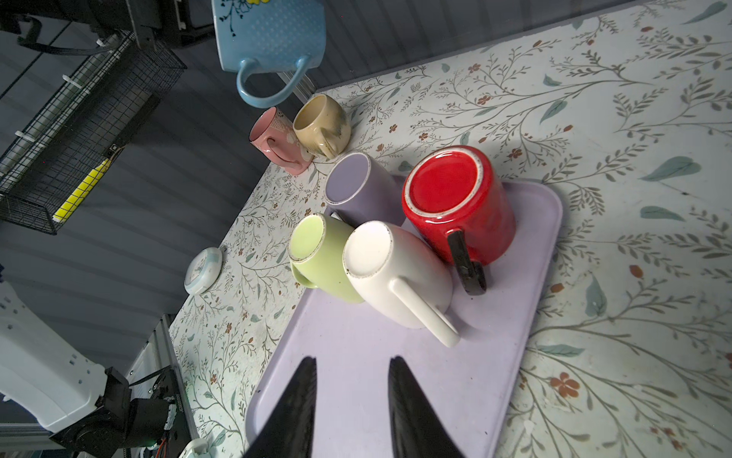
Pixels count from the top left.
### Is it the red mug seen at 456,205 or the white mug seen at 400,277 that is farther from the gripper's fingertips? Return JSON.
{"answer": "red mug"}

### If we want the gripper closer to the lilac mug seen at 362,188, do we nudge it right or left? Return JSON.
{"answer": "right"}

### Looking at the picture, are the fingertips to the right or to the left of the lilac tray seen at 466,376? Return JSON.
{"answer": "left"}

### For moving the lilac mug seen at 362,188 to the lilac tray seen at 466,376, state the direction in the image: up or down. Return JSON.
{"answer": "down"}

